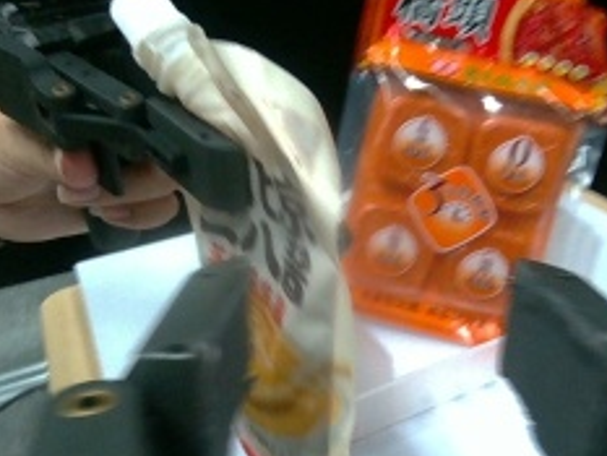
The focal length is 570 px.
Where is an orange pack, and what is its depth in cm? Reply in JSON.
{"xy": [485, 84], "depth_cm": 39.1}
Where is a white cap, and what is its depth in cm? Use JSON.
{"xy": [144, 11], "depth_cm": 16.3}
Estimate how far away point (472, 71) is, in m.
0.392
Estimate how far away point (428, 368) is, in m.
0.340
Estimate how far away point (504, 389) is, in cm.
39.1
